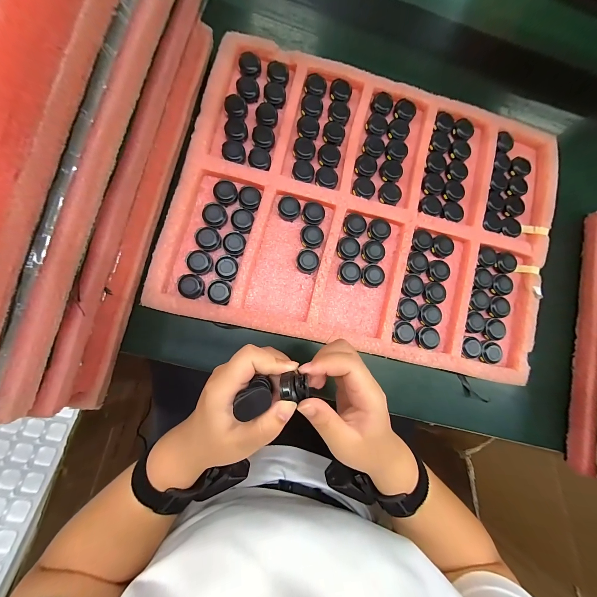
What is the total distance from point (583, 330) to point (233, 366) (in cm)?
49.2

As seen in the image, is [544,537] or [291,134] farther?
[544,537]

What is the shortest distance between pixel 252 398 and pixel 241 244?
19.3cm

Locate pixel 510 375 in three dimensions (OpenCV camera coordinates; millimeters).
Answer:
(279, 101, 335)

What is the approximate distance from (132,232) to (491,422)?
0.537 metres

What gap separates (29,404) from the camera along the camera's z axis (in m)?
0.194

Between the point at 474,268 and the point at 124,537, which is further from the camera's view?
the point at 474,268

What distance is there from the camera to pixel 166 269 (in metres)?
0.304

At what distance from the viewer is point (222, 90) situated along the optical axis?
327 mm

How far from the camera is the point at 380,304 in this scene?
1.109 ft

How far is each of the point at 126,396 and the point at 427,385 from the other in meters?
0.788

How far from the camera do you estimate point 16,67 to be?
0.136 m

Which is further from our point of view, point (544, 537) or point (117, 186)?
point (544, 537)

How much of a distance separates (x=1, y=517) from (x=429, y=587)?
0.719 meters

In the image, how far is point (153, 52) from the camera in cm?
22.4

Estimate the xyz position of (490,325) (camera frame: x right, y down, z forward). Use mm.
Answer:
(258, 36, 341)

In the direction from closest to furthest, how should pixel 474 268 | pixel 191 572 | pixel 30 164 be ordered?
pixel 30 164
pixel 191 572
pixel 474 268

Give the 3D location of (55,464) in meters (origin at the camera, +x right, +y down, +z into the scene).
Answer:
(-0.477, 0.326, 0.498)

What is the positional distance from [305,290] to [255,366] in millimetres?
153

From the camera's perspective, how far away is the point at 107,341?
0.288 metres

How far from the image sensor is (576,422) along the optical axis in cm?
35.0

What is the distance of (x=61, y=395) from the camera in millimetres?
221

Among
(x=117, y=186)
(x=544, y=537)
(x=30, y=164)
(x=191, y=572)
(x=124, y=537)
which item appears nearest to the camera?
(x=30, y=164)
